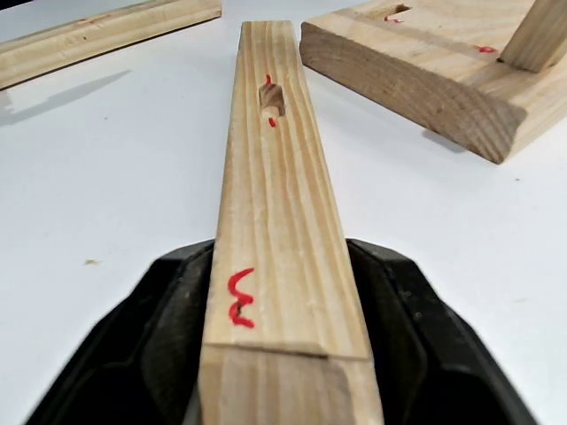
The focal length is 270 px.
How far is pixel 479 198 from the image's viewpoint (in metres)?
0.106

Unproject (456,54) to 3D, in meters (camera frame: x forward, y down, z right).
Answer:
(0.128, -0.083, 0.083)

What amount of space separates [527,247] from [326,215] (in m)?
0.071

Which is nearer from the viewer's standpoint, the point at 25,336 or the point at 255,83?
the point at 25,336

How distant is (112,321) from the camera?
0.190 feet

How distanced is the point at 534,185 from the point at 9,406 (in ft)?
0.628

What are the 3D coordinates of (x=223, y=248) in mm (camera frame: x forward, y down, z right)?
(80, 6, -18)

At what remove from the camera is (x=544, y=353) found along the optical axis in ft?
0.234

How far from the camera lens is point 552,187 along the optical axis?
10.8 cm

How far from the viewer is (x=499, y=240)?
9.4 cm

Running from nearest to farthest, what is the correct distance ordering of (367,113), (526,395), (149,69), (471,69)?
(526,395) → (471,69) → (367,113) → (149,69)

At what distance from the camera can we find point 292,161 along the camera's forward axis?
10.3cm

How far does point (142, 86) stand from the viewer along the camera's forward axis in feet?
0.587

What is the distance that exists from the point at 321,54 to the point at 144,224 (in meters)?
0.146

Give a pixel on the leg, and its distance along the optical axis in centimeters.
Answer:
(275, 204), 9.0 centimeters

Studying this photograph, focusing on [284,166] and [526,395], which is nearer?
[526,395]

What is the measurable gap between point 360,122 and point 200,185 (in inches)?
3.48

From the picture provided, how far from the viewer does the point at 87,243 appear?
0.338 ft
